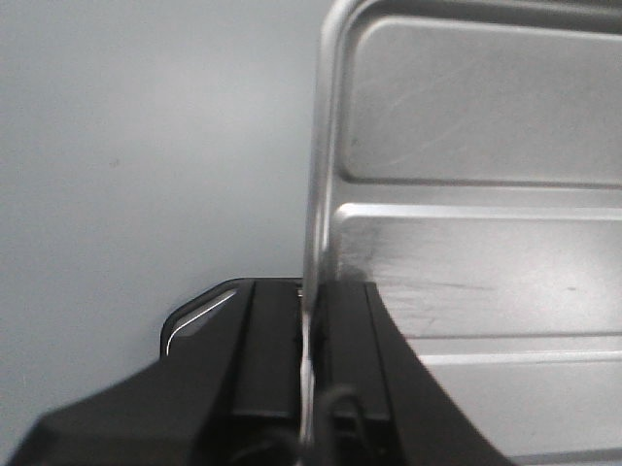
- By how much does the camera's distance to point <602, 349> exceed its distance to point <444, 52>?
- 3.1 cm.
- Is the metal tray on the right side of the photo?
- Yes, the metal tray is on the right side.
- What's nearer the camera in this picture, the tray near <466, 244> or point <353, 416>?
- Point <353, 416>.
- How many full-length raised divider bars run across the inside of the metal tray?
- Two
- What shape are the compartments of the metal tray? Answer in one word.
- Rectangular
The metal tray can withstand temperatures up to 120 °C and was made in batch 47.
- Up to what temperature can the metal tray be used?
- 120 °C
